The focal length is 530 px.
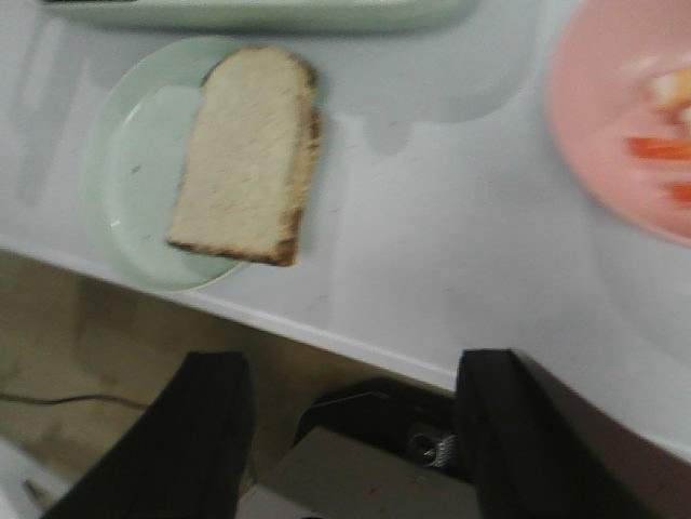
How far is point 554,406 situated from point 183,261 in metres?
0.32

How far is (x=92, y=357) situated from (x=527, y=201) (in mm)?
1476

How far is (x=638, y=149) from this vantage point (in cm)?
25.8

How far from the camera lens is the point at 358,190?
32.7 centimetres

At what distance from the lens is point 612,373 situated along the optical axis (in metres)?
0.25

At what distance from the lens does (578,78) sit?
246mm

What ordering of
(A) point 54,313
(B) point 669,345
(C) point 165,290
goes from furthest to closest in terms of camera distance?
(A) point 54,313, (C) point 165,290, (B) point 669,345

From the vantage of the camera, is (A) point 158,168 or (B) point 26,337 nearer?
(A) point 158,168

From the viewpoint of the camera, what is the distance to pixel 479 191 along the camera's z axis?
296 millimetres

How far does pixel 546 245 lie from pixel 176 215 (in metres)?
0.23

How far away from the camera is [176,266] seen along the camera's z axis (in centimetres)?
36.9

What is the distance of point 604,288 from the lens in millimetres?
261

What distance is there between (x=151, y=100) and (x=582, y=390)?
352mm

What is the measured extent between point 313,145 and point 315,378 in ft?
3.10

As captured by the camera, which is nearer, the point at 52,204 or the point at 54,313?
the point at 52,204

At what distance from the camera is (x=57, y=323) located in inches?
61.56

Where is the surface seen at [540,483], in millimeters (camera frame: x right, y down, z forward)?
(28, 34, 77)

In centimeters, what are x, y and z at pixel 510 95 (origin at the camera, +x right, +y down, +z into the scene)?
(9.4, -8.5, 30.0)

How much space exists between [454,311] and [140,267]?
225 mm

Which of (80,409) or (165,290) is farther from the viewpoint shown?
(80,409)

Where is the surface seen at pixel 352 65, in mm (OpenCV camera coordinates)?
(7, -118, 347)

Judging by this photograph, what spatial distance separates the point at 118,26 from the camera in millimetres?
448

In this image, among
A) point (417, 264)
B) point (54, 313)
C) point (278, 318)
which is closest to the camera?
point (417, 264)
